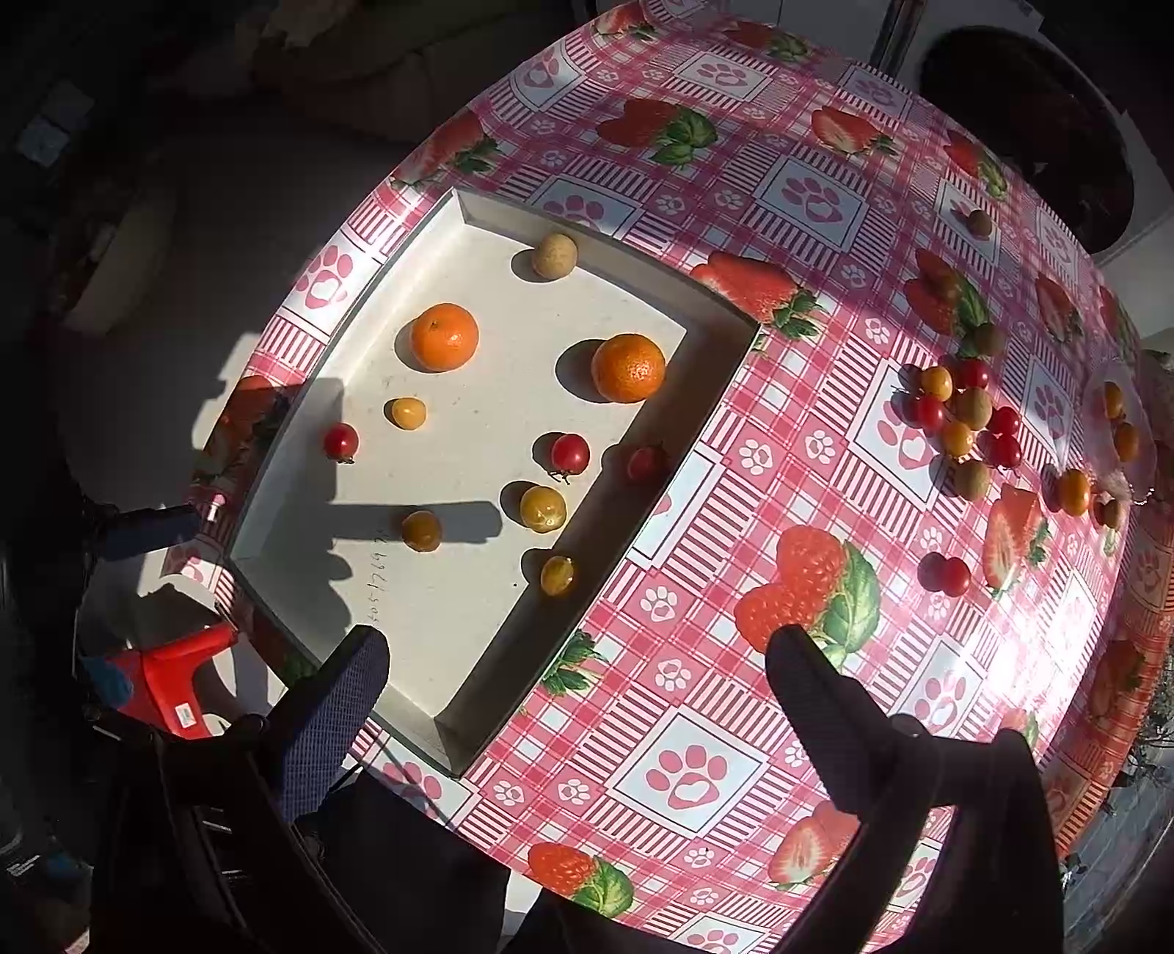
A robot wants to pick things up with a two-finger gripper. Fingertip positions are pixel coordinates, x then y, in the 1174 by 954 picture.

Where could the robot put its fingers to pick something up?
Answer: [[508, 510], [588, 511]]

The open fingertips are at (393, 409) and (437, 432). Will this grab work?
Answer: Yes

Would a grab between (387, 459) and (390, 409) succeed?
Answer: No

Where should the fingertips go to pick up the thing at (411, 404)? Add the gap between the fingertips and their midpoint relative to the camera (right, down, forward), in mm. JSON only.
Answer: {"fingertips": [[400, 447], [433, 387]], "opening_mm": 40, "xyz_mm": [-95, -49, 254]}

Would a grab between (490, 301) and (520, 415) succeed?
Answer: No

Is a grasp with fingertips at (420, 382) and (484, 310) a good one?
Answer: Yes

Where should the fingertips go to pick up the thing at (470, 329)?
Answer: [[417, 382], [491, 312]]

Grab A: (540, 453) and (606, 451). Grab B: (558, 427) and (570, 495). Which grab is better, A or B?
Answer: A

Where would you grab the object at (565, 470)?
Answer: [[533, 456], [613, 450]]

